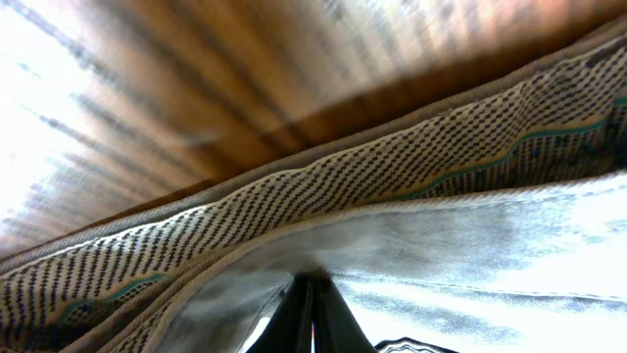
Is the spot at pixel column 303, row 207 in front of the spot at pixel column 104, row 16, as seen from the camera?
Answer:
no
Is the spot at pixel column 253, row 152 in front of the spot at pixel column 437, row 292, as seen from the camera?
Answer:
yes
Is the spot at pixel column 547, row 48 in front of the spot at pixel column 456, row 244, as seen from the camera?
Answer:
yes
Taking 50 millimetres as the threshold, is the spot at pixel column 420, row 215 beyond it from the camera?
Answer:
yes
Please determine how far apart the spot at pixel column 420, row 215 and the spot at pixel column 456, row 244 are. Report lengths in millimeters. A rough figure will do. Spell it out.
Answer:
seventeen millimetres
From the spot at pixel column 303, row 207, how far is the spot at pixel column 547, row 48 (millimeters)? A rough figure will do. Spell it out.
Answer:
fifty-six millimetres
